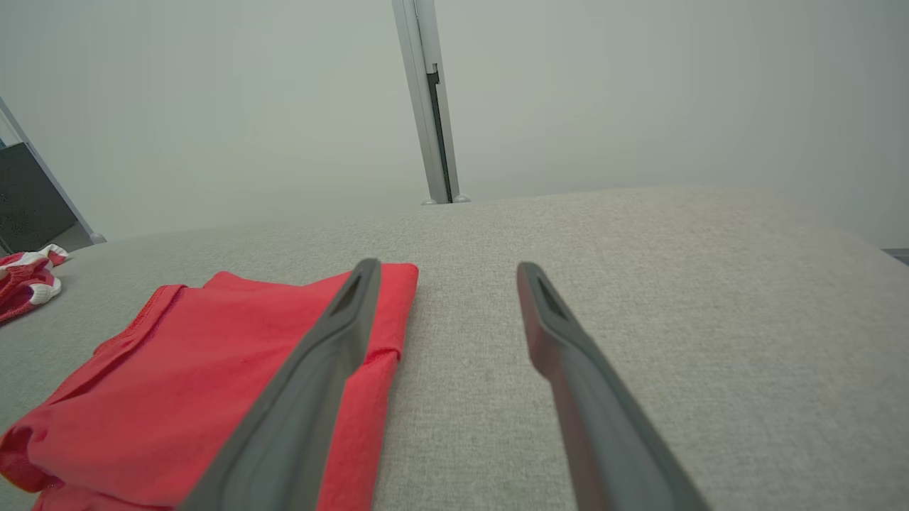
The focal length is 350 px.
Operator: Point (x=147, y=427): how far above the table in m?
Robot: 0.034 meters
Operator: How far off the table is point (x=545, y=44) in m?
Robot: 0.131 meters
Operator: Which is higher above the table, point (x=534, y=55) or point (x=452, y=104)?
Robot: Point (x=534, y=55)
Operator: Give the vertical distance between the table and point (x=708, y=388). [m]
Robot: 0.000 meters
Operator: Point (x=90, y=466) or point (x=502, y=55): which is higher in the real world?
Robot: Point (x=502, y=55)
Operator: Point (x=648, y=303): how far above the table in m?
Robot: 0.000 meters
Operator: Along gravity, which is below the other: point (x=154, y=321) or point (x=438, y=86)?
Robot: Point (x=154, y=321)
